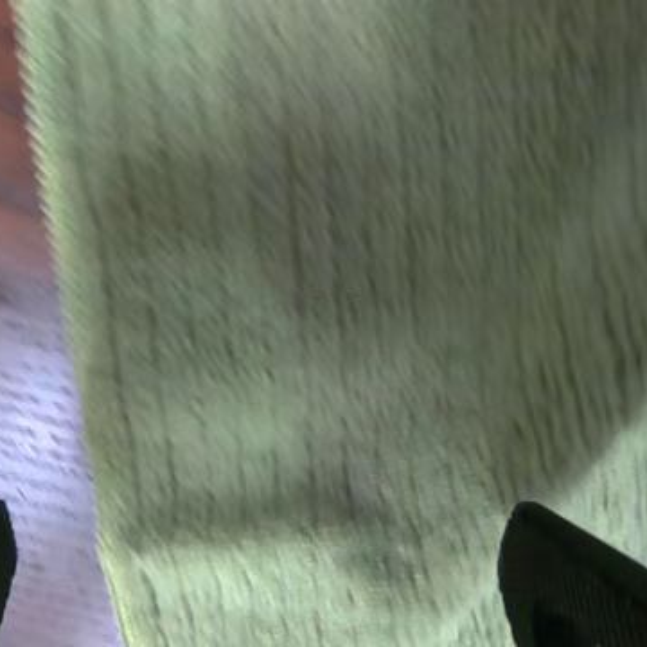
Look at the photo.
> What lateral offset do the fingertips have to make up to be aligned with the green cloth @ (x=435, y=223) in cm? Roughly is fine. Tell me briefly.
Around 4 cm to the right.
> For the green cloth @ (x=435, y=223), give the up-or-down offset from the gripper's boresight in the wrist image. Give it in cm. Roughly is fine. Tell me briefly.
4 cm up.
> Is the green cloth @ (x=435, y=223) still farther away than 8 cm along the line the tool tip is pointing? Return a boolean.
false
